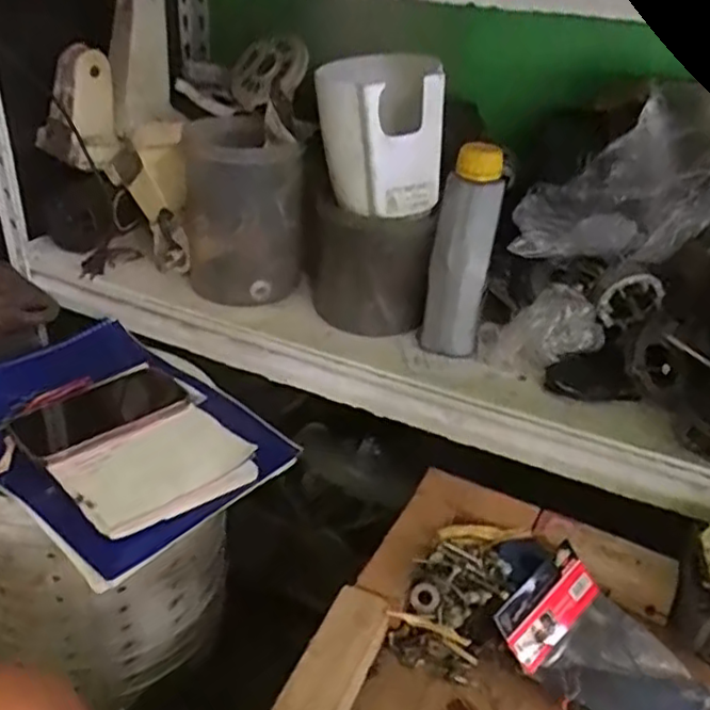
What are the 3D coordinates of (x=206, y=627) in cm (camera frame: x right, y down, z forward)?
(-16.7, 30.5, 79.3)

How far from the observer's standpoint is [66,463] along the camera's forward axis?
63.7cm

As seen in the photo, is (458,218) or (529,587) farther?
(458,218)

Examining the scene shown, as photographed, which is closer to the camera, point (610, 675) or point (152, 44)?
point (610, 675)

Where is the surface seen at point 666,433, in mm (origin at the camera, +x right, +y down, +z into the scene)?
(286, 72, 651)

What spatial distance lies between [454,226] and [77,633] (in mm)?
535

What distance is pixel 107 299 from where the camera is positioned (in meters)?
0.852

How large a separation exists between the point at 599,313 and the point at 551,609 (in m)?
0.296

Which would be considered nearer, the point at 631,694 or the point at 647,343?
the point at 631,694

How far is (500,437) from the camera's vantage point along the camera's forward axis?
0.667 meters

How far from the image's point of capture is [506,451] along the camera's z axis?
66.9cm

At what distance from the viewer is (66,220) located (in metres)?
0.837

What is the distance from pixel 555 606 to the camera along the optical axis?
1.803 ft

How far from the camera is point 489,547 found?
59.4cm

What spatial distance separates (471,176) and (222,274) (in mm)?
314

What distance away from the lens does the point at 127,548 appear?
1.901ft

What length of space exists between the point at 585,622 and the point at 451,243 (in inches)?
14.10

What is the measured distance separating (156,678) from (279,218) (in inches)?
20.54

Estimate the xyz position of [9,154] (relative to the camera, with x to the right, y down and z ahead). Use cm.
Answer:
(-39.4, -22.9, 80.7)

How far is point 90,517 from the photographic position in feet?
1.924

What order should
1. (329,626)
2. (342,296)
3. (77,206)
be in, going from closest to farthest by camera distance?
(329,626), (342,296), (77,206)

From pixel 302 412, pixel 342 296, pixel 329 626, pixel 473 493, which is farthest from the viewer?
pixel 302 412

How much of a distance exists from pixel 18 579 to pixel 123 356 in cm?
27.9
